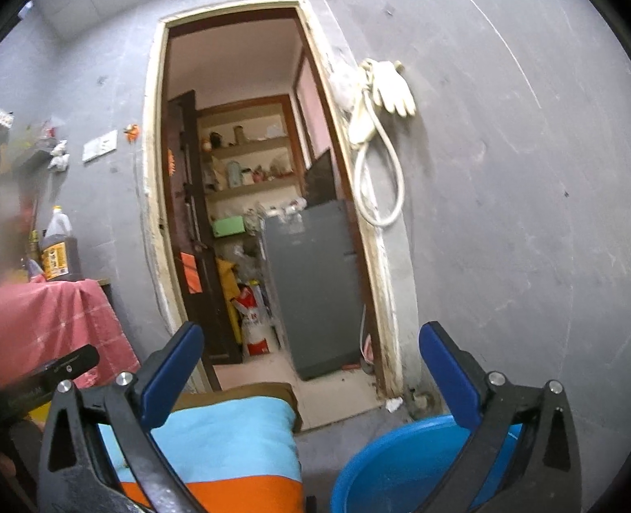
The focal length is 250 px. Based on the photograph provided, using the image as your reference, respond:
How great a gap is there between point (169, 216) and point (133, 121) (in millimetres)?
414

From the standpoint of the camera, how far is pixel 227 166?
1.947 metres

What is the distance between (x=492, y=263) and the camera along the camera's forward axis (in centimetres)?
47.7

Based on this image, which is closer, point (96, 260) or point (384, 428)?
point (96, 260)

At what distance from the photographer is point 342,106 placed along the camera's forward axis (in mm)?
750

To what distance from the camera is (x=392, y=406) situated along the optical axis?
32.51 inches

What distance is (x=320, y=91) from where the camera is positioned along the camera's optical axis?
2.897 ft

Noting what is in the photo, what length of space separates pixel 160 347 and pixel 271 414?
653 mm

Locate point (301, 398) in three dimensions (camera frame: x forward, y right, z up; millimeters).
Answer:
(1046, -62, -672)

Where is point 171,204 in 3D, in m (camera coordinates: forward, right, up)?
(0.797, -0.529, 0.191)

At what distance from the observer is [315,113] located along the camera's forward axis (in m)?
1.555

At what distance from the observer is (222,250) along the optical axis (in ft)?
5.850

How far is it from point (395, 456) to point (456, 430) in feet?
0.337

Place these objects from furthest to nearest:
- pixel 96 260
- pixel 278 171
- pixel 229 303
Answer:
pixel 278 171
pixel 229 303
pixel 96 260

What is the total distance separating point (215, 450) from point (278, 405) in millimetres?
107

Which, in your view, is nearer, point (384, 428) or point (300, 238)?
point (384, 428)

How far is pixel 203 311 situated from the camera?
147.1cm

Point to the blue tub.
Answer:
(377, 476)
